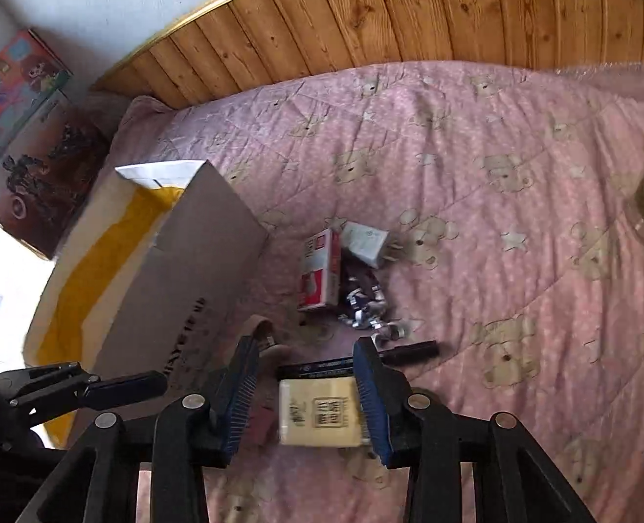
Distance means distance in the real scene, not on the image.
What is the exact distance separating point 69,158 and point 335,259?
3.037ft

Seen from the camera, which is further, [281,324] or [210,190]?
[281,324]

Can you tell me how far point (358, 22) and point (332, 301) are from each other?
1.482 feet

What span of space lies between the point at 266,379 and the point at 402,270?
0.153m

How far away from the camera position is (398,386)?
8.5cm

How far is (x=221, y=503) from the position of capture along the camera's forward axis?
7.69 inches

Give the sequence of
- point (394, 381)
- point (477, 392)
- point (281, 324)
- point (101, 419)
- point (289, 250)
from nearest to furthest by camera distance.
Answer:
point (101, 419) < point (394, 381) < point (477, 392) < point (281, 324) < point (289, 250)

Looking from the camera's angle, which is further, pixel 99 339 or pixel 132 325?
pixel 99 339

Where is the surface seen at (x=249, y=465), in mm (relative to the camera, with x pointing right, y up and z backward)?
(-61, -176, -212)

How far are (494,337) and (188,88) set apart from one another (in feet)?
2.579

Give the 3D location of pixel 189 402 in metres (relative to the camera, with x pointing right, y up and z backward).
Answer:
(-0.037, -0.040, -0.073)

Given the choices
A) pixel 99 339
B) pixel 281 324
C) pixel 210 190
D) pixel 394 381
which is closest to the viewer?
pixel 394 381

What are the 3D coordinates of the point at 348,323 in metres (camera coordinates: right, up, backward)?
(0.023, -0.052, -0.247)

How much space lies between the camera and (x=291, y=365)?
240 millimetres

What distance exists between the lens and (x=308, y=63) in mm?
485

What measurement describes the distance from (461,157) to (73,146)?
1.014 meters

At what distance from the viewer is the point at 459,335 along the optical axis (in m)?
0.212

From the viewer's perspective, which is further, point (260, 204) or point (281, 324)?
point (260, 204)

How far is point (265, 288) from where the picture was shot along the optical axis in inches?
11.73

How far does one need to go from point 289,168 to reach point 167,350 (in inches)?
10.43

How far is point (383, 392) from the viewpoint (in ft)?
0.270

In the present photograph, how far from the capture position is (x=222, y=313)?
0.955 feet

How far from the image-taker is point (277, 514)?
0.181 metres
